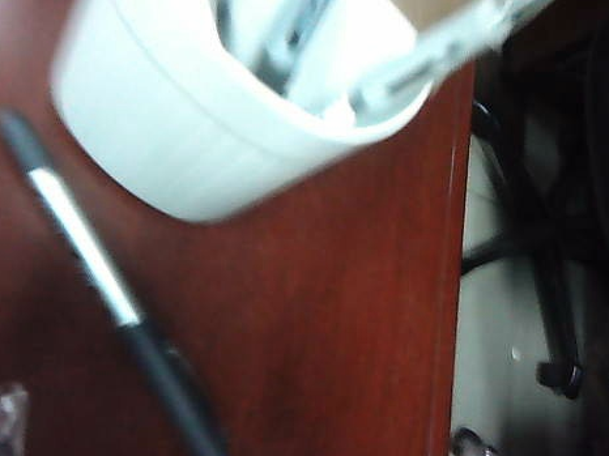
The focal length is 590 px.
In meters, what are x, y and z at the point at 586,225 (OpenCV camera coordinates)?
(0.607, -0.006, 1.293)

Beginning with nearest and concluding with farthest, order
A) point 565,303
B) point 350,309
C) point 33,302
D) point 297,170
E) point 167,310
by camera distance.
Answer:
point 297,170 < point 33,302 < point 167,310 < point 350,309 < point 565,303

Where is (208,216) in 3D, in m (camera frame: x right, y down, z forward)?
(-0.034, -0.004, 0.206)

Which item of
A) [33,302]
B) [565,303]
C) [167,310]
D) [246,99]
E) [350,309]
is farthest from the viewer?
[565,303]

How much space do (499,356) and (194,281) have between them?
1257 millimetres

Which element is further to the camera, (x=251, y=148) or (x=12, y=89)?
(x=12, y=89)

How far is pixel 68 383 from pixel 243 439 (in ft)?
0.216

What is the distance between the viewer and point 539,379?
1.377 metres

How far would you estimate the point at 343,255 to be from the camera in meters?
0.258

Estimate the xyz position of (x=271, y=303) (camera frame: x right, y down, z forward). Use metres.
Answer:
(-0.013, 0.030, 0.233)

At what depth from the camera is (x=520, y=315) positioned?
140.0 centimetres

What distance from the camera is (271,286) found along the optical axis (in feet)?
0.770

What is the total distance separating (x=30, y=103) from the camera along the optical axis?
20.0 cm

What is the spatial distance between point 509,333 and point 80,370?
131.5 cm

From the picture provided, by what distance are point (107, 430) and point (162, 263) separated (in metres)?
0.059

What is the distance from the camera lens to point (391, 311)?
265 millimetres

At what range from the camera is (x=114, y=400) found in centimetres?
19.4

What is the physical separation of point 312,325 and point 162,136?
11.1 cm

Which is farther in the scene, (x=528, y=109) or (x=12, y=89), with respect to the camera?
(x=528, y=109)

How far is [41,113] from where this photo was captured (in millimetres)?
201

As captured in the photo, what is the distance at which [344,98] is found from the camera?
0.162 m

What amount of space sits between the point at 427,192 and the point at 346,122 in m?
0.141

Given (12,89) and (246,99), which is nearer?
(246,99)
